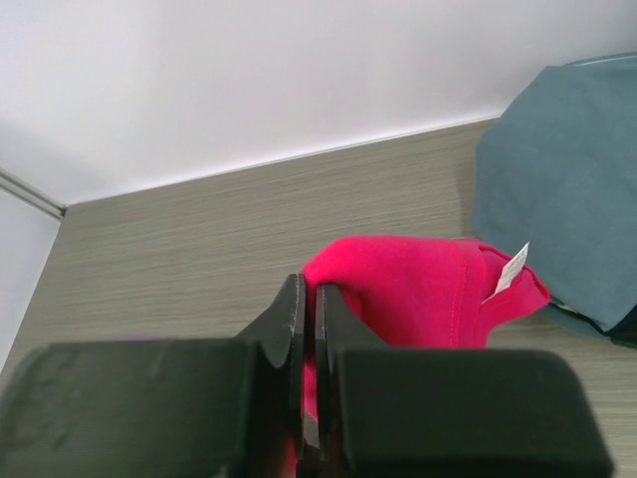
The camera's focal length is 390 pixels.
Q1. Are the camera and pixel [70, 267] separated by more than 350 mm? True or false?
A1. True.

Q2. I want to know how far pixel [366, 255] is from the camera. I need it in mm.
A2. 144 mm.

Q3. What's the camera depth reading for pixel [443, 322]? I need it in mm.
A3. 160 mm.

